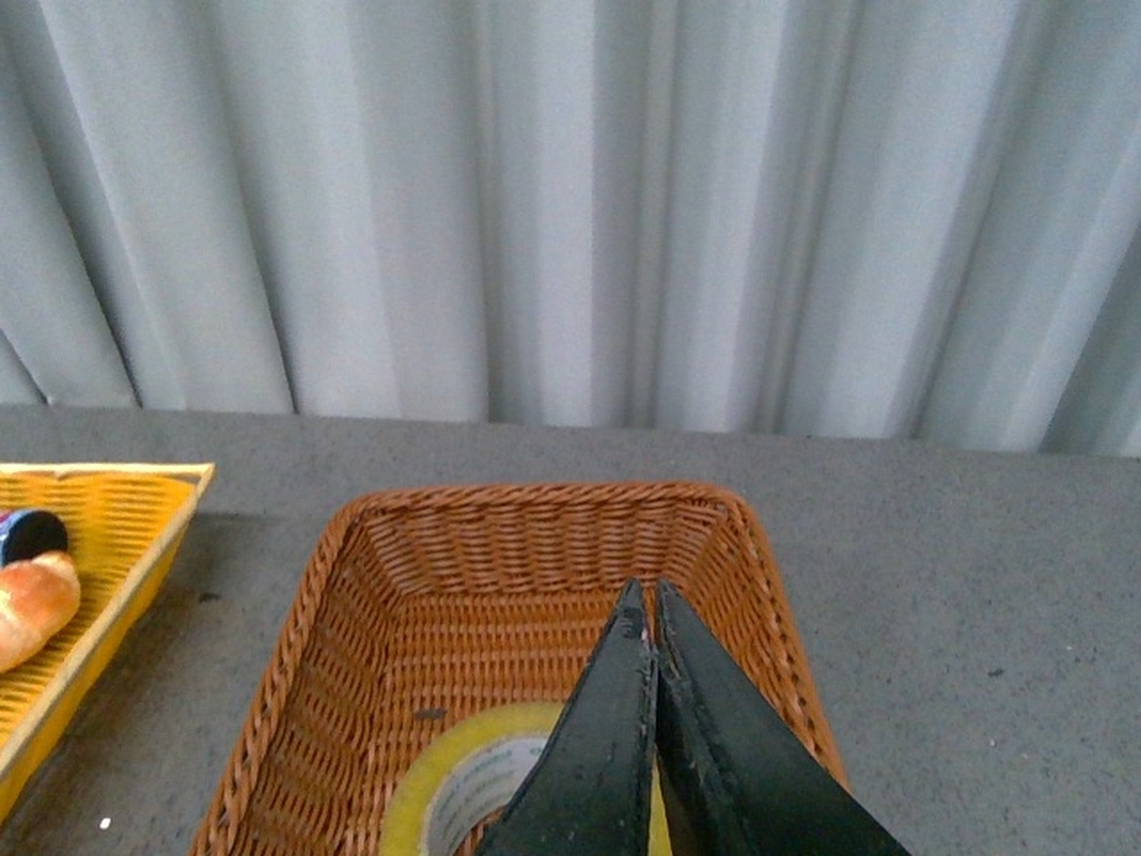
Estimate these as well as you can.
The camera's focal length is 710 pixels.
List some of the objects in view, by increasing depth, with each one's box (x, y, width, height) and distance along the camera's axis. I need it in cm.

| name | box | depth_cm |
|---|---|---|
| yellow tape roll | [378, 703, 292, 153] | 28.5 |
| brown basket | [191, 483, 654, 373] | 41.2 |
| yellow basket | [0, 464, 214, 356] | 45.0 |
| gray curtain | [0, 0, 1141, 455] | 52.0 |

